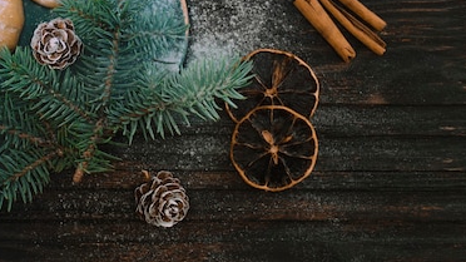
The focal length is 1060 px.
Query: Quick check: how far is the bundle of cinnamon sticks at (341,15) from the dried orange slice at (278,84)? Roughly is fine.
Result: 60 mm
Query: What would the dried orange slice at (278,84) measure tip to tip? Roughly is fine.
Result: 59 mm
